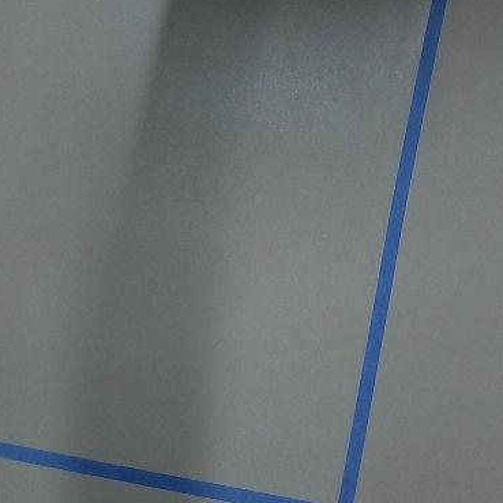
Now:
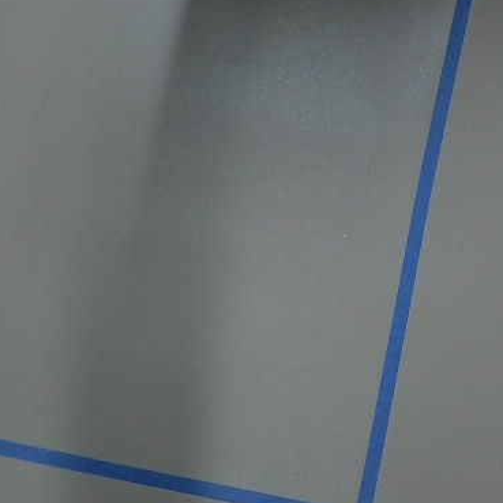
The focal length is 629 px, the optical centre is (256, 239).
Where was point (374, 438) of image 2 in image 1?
[355, 434]
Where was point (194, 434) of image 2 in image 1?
[178, 432]
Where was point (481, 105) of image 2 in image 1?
[457, 106]
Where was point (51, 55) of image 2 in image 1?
[33, 62]
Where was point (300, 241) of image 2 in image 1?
[280, 242]
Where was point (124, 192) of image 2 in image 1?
[107, 196]
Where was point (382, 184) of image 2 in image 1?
[360, 185]
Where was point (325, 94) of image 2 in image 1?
[303, 97]
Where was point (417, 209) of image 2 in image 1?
[395, 209]
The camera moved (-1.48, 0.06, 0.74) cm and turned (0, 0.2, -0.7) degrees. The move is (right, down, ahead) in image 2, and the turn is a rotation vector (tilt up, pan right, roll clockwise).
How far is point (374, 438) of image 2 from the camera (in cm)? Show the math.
Match in image 1: (355, 434)
Lens distortion: small
Without the rotation = (355, 434) rotated by (0, -0.2, 0.7) degrees = (350, 435)
Disparity in x = 350 - 374 = -24 px
Pixels from centre = 350 - 256 = 94 px
Depth = (focal length * move right - pixels from centre * move ahead) / disparity = (629 * (-1.48) - 94 * 0.74) / (-24) = (-930.92 - 69.56) / (-24) = -1000.48 / (-24) = 41.7 cm
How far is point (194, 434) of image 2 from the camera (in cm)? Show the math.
Match in image 1: (178, 432)
Lens distortion: small
Without the rotation = (178, 432) rotated by (0, -0.2, 0.7) degrees = (173, 431)
Disparity in x = 173 - 194 = -21 px
Pixels from centre = 173 - 256 = -83 px
Depth = (focal length * move right - pixels from centre * move ahead) / disparity = (629 * (-1.48) - (-83) * 0.74) / (-21) = (-930.92 - (-61.42)) / (-21) = -869.5 / (-21) = 41.4 cm
